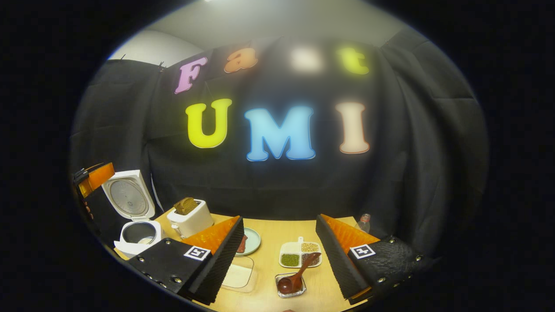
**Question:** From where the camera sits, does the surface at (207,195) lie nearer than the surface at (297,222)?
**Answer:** no

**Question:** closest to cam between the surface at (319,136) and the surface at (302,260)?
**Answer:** the surface at (302,260)

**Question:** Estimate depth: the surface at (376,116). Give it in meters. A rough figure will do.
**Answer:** 0.63 metres

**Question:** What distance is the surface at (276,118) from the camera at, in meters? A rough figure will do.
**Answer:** 0.72 metres

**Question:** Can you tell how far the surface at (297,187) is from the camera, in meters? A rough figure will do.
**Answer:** 0.73 metres

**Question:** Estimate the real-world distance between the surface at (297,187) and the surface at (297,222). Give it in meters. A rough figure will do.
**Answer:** 0.22 metres

